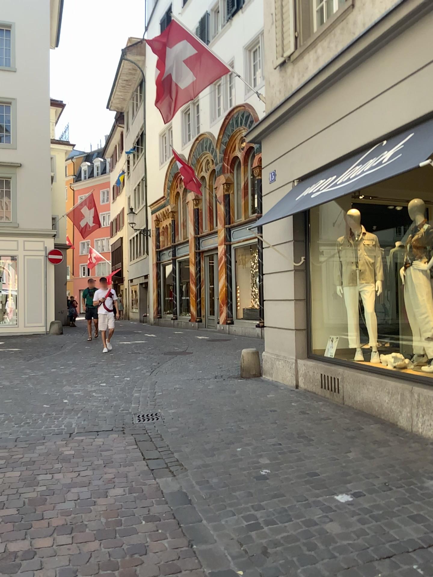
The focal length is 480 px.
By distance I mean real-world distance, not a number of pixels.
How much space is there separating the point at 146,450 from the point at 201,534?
146cm

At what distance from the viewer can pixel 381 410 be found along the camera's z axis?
15.7 feet

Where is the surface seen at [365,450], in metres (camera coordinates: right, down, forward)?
(1.20, 1.34, 3.91)

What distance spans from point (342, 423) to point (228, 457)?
138 centimetres

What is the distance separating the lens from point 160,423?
16.0 ft

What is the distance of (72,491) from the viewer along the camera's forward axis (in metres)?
3.25

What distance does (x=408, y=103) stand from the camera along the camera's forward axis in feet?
14.8

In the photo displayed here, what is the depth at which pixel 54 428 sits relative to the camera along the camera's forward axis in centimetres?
474

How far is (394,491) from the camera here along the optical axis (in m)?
3.14

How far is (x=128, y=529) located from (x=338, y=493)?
1.36 metres

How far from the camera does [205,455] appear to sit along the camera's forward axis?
3.97 meters

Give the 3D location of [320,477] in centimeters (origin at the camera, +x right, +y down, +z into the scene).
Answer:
(73, 136, 341)

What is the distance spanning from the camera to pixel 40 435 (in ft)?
14.9

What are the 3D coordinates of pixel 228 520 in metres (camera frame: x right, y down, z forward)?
(0.06, 1.40, 2.87)

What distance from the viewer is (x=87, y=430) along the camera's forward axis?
15.2ft
